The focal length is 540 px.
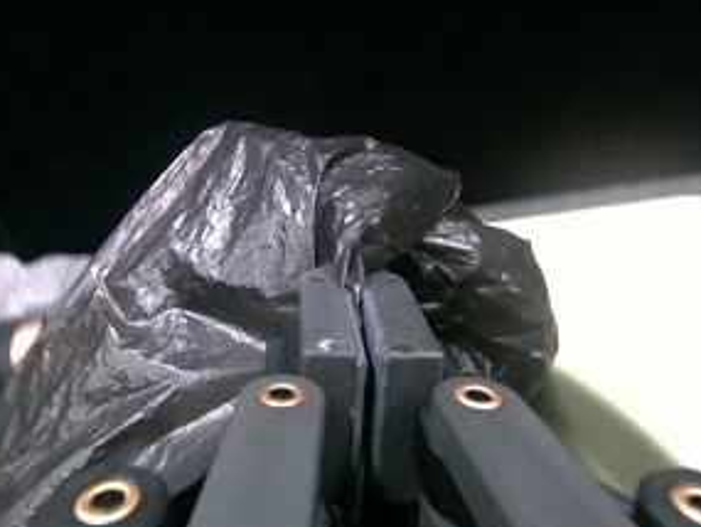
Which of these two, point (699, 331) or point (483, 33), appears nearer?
point (699, 331)

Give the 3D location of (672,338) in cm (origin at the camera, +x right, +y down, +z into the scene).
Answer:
(25.1, 5.9, 44.5)

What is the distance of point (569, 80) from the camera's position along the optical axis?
1.187 metres

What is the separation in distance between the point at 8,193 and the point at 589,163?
138.8 centimetres

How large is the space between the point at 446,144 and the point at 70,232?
3.112 feet

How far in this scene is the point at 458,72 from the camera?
1.146 m

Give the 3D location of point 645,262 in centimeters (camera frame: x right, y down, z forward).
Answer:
(26.6, -0.1, 51.5)

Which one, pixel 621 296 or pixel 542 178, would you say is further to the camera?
pixel 542 178

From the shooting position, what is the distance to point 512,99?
3.933ft

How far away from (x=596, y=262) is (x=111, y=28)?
37.62 inches

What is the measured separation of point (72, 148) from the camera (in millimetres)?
1147

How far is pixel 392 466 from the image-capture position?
0.081 meters

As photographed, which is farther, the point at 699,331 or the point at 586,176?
the point at 586,176

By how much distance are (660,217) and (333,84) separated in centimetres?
73.7

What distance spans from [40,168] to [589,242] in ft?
3.783

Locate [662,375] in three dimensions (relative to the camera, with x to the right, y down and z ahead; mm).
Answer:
(229, 83, 418)

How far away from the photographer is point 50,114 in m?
1.089

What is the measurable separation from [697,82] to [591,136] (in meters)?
0.226

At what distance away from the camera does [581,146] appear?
1298 mm

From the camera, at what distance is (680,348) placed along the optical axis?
437 mm

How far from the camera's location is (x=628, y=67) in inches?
46.85
